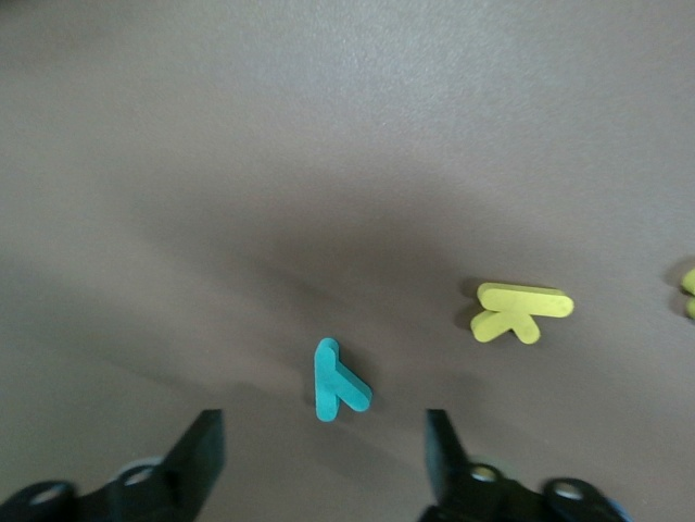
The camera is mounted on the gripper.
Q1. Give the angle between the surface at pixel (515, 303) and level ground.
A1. roughly 1°

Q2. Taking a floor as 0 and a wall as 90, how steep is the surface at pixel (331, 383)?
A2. roughly 5°

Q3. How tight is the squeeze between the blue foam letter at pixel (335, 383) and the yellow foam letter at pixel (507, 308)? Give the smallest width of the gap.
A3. roughly 5 centimeters

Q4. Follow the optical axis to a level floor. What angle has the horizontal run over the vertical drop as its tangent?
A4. roughly 17°

